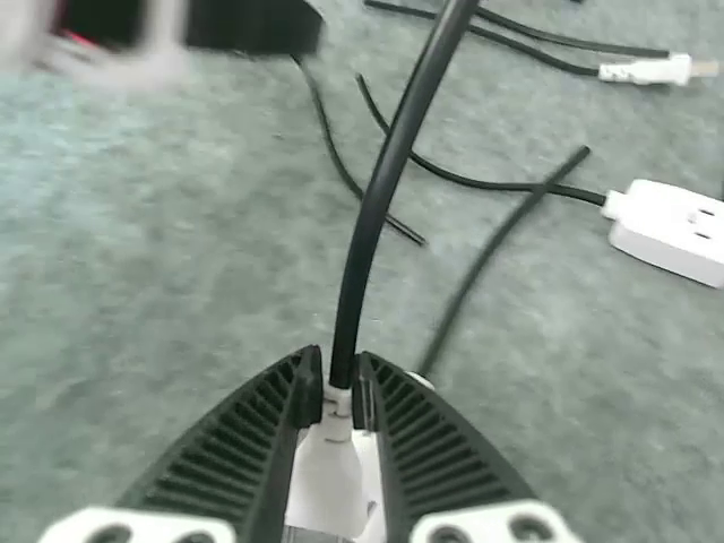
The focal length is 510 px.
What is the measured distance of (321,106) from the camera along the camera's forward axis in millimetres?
244

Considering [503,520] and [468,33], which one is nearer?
[503,520]

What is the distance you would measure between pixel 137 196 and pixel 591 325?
198 mm

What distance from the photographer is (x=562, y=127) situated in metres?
0.25

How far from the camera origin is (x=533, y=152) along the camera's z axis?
0.25 metres

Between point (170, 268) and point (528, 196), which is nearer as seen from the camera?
point (170, 268)

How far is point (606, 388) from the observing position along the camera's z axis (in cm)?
20.2

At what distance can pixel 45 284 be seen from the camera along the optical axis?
0.20 m

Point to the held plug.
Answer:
[325, 459]

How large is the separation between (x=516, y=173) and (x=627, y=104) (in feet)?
0.26

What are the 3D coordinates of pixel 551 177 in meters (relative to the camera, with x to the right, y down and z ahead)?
(0.083, -0.044, 0.238)

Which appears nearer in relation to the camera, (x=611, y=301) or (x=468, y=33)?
(x=611, y=301)

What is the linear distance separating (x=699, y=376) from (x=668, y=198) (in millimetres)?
74

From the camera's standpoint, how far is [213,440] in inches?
3.59

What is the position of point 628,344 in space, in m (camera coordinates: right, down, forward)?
(0.105, 0.030, 0.210)

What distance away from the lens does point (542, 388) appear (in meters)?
0.20

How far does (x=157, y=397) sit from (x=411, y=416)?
0.396ft

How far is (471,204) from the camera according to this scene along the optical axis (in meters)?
0.23
